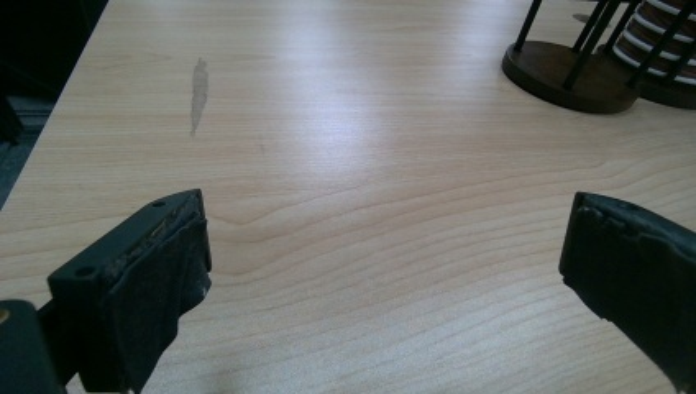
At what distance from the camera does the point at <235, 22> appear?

about 12.2in

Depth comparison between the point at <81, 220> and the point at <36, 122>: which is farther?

the point at <36, 122>

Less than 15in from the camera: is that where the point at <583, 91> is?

yes

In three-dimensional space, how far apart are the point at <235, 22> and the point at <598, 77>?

about 12.2in

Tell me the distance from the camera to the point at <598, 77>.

about 11.4in

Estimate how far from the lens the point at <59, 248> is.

about 5.3in

